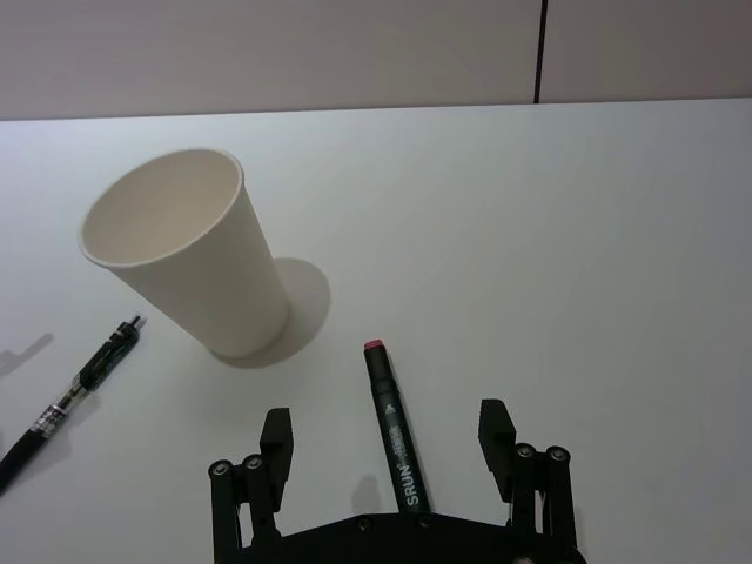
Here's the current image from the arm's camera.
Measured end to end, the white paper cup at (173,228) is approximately 4.8 inches.
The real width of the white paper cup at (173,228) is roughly 3.1 inches.
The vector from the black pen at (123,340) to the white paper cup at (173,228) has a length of 4.0 inches.
